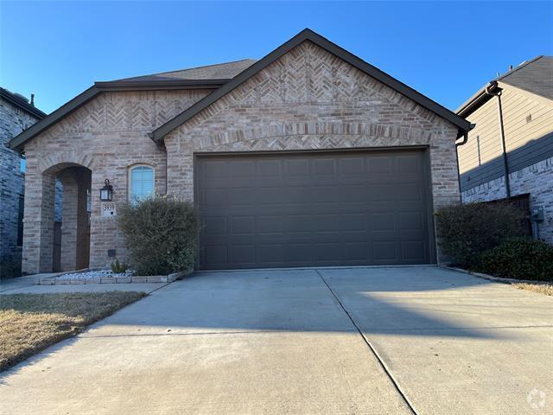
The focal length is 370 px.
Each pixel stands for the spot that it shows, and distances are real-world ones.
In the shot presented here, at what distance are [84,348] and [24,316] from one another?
4.91ft

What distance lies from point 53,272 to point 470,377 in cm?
1141

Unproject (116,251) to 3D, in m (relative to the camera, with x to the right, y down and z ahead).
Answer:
(-4.27, 1.16, 9.90)

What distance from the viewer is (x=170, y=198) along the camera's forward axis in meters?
8.77

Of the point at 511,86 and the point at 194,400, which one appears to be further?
the point at 511,86

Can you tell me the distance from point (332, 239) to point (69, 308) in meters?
6.04

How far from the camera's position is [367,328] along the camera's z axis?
374 cm

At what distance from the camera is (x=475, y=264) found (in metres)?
7.95

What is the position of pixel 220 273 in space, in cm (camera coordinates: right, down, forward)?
(-131, 156, 875)

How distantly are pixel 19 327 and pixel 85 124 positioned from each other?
25.9ft

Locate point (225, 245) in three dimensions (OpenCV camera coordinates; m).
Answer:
(-1.28, 0.96, 9.27)

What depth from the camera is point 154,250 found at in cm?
775

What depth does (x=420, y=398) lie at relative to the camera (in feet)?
7.68

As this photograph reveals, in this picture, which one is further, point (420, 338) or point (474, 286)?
point (474, 286)

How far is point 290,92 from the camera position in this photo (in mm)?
9594

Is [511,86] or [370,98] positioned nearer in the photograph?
[370,98]

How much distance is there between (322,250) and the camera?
30.3 ft

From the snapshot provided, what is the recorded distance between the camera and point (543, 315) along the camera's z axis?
4203 mm

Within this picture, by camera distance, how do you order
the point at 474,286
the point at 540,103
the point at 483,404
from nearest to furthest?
the point at 483,404, the point at 474,286, the point at 540,103

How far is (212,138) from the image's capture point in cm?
936

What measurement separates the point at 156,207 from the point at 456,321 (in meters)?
6.01

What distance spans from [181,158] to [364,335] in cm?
709

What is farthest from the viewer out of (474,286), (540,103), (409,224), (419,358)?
(540,103)
